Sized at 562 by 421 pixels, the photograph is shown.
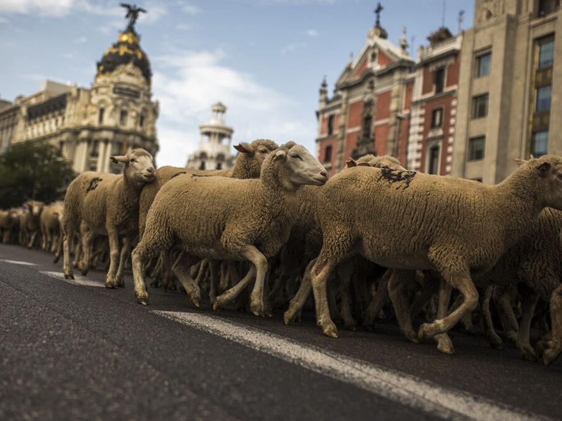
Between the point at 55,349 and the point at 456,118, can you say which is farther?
the point at 456,118

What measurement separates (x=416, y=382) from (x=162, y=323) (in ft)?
6.77

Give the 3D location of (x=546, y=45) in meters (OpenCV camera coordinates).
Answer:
(11.69, -7.31, 25.47)

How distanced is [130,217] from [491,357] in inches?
195

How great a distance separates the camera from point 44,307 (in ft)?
15.2

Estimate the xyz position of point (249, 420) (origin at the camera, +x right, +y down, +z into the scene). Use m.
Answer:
(-0.12, 0.82, 2.19)

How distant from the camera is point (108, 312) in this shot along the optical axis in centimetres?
472

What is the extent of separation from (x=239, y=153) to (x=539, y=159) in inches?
139

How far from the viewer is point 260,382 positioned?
2.79 metres

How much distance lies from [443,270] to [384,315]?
3438mm

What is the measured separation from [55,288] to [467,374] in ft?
15.3

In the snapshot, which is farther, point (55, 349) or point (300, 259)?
point (300, 259)

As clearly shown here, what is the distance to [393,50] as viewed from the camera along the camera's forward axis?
37.3 meters

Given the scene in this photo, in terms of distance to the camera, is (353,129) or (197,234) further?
(353,129)

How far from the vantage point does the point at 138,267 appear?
594 cm

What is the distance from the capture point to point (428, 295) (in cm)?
582

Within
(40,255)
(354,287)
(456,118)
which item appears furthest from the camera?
(456,118)

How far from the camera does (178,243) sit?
6.08 m

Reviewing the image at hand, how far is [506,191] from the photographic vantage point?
4.87 meters

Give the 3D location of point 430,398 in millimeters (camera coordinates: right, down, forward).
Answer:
(744, 937, 2853)

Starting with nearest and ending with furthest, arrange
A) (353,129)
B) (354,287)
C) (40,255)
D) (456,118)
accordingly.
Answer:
(354,287) < (40,255) < (456,118) < (353,129)

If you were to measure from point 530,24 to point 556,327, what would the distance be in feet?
83.6

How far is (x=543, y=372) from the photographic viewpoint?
4.14m
